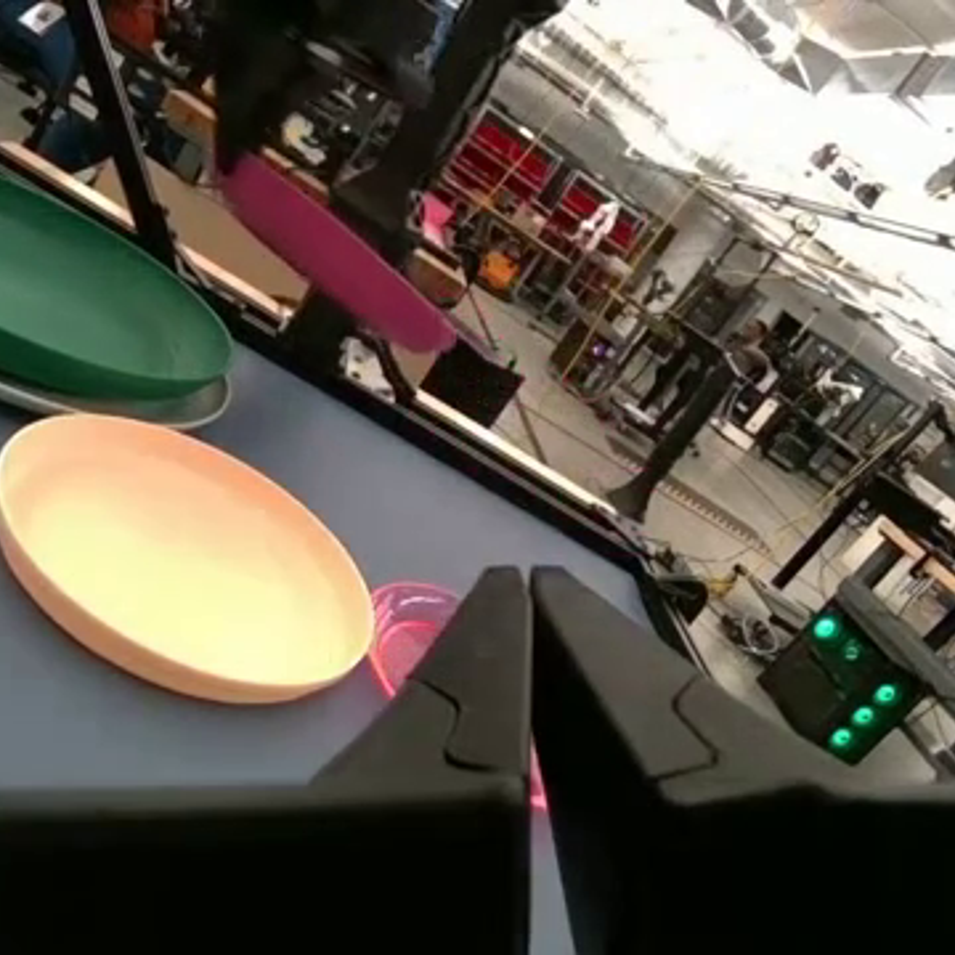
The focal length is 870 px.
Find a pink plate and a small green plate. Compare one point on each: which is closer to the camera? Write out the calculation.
Pink plate: at (295, 226), depth ~ 48.2 cm
Small green plate: at (14, 279), depth ~ 53.2 cm
Depths: 48.2 < 53.2
Closer to the camera: pink plate
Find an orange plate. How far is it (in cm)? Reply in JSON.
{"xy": [173, 555], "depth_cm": 40.0}
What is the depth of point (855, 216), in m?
4.331
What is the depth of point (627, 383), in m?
4.781
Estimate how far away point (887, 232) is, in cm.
429.6
